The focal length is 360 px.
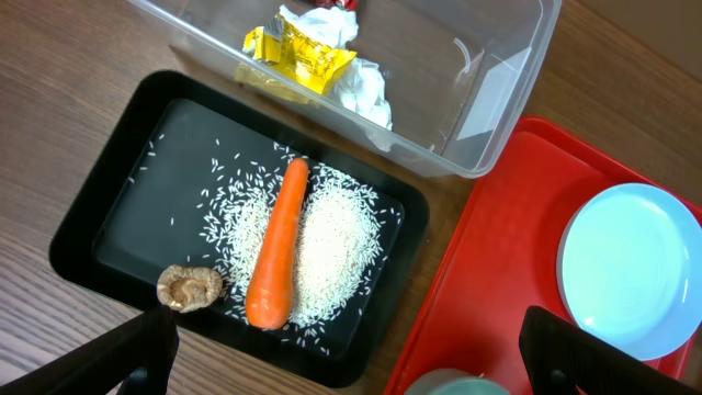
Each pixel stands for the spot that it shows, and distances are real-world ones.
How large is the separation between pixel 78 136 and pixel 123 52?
3.44 inches

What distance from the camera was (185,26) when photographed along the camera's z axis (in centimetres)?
24.2

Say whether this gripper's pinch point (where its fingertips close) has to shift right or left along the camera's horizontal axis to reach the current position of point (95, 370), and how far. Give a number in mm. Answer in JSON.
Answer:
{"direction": "left", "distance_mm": 47}

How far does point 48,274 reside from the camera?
303 mm

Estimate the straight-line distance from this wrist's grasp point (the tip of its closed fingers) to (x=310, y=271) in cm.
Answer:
24.4

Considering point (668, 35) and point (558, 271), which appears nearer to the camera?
point (558, 271)

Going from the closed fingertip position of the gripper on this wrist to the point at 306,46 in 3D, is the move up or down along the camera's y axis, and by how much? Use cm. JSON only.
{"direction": "up", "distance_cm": 15.9}

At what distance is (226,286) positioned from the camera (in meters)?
0.323

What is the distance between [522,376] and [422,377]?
110 millimetres

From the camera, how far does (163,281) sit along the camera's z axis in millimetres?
291

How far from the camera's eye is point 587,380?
70 mm

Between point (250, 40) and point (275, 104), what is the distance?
0.085 m

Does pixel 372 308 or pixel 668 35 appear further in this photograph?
pixel 668 35

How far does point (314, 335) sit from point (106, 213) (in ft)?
0.707

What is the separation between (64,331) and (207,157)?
0.192 metres

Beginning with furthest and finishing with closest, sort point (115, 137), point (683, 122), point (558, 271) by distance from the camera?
point (683, 122), point (558, 271), point (115, 137)

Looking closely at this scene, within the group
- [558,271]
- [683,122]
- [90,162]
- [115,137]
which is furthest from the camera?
[683,122]

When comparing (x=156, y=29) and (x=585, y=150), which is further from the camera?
(x=585, y=150)

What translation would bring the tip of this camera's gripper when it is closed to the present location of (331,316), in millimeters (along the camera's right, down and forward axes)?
(-18, 78, 243)

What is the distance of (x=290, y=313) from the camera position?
304mm

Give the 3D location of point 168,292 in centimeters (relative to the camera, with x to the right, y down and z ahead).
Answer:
(-15.0, 7.7, 29.0)

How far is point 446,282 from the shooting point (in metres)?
0.359

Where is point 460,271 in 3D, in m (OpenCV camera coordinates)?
(0.111, 0.074, 0.362)

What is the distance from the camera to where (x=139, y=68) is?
0.327 metres

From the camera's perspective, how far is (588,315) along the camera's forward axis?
381mm

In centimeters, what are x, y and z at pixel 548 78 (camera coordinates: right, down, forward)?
(22.2, -13.5, 39.7)

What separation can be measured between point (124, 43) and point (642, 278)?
590mm
